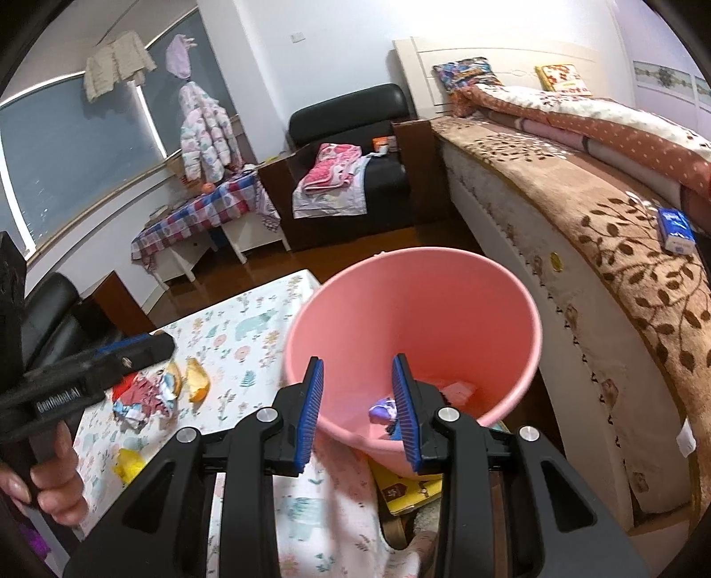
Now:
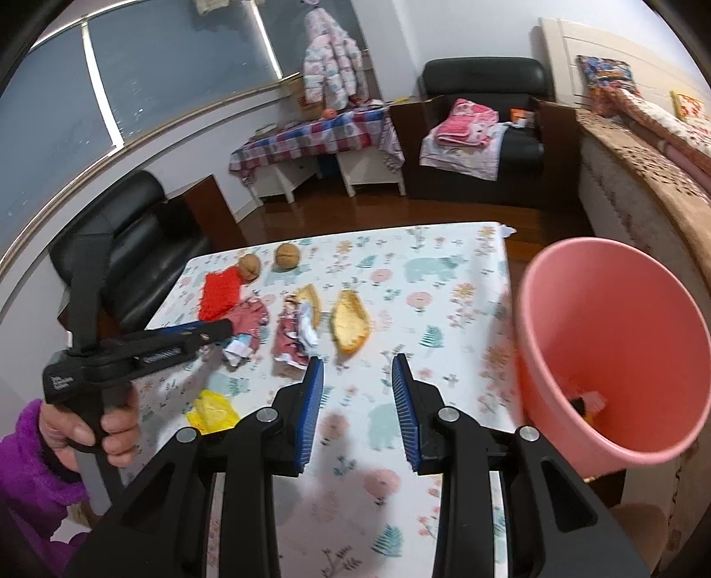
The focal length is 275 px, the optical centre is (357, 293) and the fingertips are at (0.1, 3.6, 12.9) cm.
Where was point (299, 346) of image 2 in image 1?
[163, 404]
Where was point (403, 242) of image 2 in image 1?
[235, 308]
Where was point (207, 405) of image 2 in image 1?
[126, 460]
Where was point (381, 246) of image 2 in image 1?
[221, 316]
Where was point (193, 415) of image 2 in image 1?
[117, 468]
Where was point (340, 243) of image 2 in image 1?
[195, 321]
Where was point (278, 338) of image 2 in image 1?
[151, 401]
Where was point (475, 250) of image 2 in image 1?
[284, 301]
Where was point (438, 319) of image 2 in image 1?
[253, 364]
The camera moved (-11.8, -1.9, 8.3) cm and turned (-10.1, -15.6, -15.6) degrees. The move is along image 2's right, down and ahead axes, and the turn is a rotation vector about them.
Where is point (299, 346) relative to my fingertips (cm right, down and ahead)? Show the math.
Match in image 1: (163, 404)
Lens distortion: too large to triangulate
Estimated depth ≈ 21.9 cm
Right of the camera ≈ -4.8 cm
Down from the camera ≈ 4.3 cm
Offset = (right, down, depth) − fingertips = (-4.8, 4.3, 21.9) − (0.1, 3.6, 12.9) = (-4.9, 0.7, 9.0) cm
Between the fingers? no
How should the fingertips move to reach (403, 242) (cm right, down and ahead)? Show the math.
Match in image 1: (235, 308)
Lens distortion: too large to triangulate
Estimated depth ≈ 32.0 cm
Right of the camera ≈ 5.6 cm
Down from the camera ≈ -6.1 cm
Offset = (right, down, depth) − fingertips = (5.6, -6.1, 32.0) − (0.1, 3.6, 12.9) = (5.5, -9.7, 19.1) cm
Between the fingers? no
